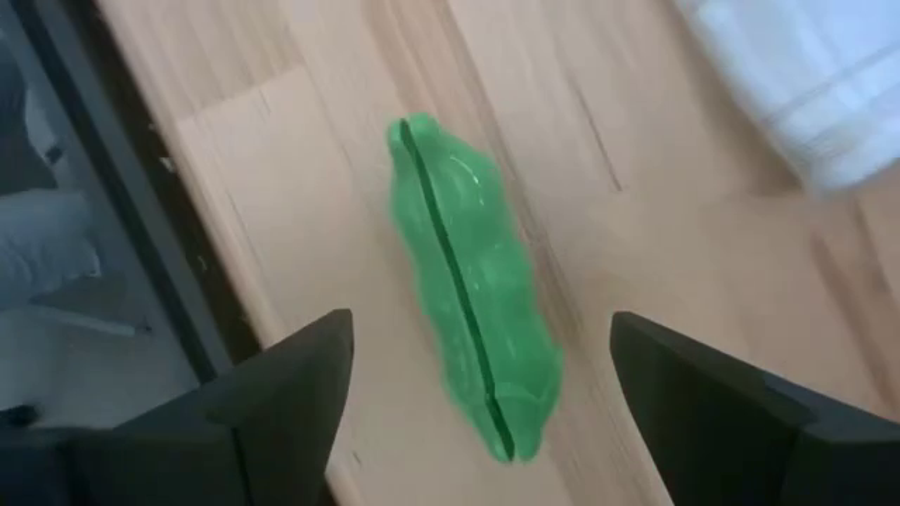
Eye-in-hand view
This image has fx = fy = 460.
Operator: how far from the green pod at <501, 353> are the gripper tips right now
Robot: It's 0.3 inches.
